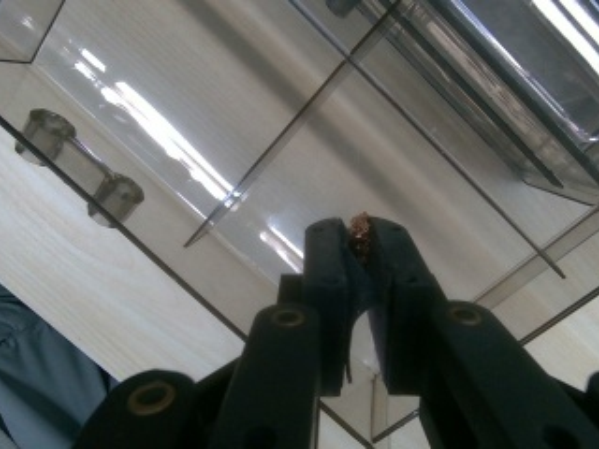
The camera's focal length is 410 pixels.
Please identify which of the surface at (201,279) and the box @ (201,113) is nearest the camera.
That would be the surface at (201,279).
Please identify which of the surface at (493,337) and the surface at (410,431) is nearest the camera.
That would be the surface at (493,337).
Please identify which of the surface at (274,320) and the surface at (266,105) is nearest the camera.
That would be the surface at (274,320).
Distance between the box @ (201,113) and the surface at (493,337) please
Roughly 15.8 centimeters.
